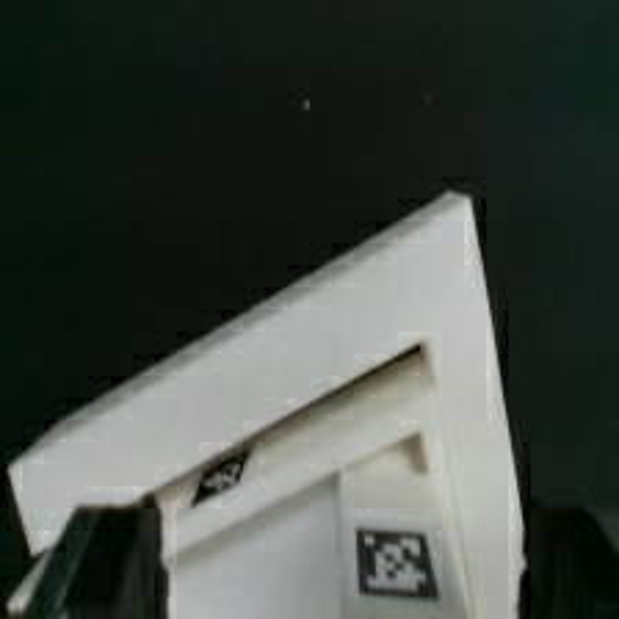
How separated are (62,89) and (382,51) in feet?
0.402

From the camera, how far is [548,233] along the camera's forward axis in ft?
0.537

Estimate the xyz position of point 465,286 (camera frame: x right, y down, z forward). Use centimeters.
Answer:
(4.8, -0.3, 13.8)

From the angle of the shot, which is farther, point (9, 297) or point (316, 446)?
point (9, 297)

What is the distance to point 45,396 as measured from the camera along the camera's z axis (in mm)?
182

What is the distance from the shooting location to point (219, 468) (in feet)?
0.513

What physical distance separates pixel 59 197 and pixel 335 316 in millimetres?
115

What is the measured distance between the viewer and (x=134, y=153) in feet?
0.556

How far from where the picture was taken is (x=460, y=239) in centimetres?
13.7

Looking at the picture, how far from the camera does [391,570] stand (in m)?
0.113

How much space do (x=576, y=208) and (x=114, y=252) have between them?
0.580 ft

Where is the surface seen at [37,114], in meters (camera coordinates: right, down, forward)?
(-0.108, -0.042, 0.170)

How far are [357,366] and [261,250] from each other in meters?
0.050

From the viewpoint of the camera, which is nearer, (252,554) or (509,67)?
(509,67)

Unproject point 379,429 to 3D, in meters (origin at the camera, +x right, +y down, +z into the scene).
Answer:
(0.021, 0.023, 0.142)

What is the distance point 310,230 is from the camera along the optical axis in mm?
168

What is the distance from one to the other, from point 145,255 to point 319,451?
84 millimetres

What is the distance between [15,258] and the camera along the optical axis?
17.7 cm

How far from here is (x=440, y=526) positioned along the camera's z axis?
123 mm

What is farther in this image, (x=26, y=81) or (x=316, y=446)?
(x=26, y=81)

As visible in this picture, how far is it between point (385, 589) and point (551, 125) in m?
0.114
